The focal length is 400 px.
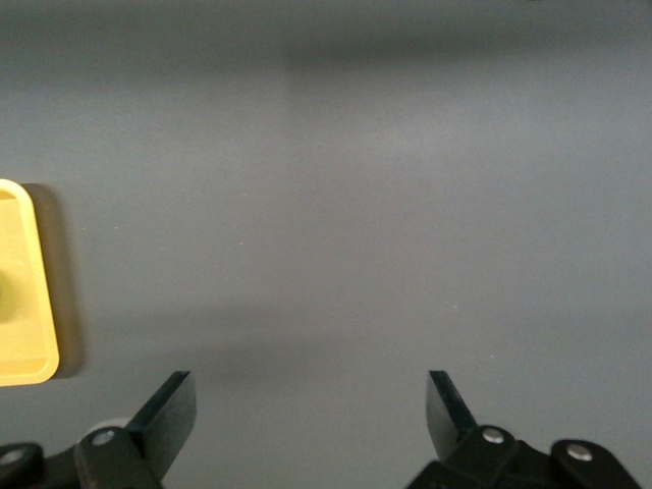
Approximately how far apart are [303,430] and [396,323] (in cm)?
19.6

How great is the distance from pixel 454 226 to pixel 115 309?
457mm

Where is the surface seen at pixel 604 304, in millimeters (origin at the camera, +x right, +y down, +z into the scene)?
(359, 75, 508)

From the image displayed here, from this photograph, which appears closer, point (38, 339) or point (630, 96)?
point (630, 96)

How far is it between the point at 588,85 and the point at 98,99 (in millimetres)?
608

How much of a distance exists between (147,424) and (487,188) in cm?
47.2

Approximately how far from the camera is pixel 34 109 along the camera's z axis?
0.49m

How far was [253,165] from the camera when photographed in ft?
1.63

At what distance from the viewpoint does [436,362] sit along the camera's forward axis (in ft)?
1.71

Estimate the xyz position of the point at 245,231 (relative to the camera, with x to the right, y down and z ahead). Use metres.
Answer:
(-0.107, -0.018, 0.506)

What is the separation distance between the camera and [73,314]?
0.52 m

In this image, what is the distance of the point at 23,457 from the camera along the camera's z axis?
9.8 centimetres

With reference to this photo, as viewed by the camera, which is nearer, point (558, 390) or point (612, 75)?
point (612, 75)

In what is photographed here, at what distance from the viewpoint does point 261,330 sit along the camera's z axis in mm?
520

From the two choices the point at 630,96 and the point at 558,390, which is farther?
the point at 558,390

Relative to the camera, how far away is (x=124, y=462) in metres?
0.10

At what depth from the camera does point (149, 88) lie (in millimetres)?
488

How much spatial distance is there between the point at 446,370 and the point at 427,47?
411 millimetres

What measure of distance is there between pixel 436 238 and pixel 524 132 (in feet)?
0.55

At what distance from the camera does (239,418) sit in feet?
1.75

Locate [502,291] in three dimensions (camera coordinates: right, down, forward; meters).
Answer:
(0.225, 0.059, 0.508)
